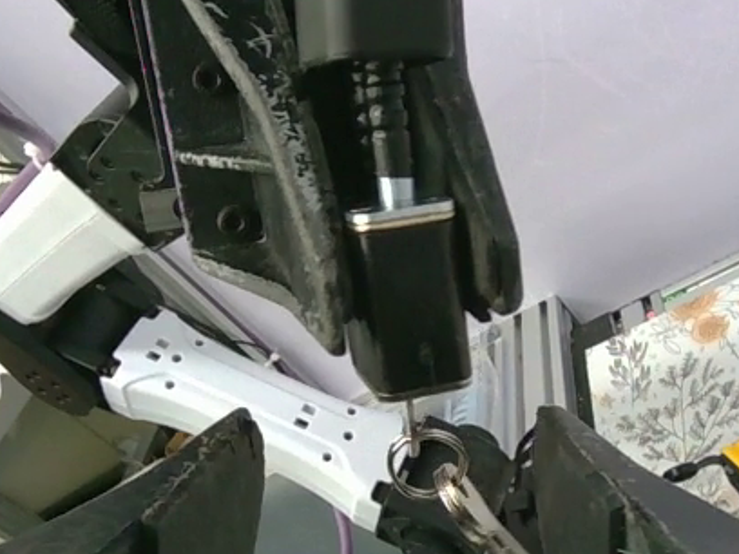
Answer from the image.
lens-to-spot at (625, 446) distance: 569 mm.
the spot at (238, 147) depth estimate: 167 mm.
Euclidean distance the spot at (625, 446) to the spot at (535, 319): 214 mm.
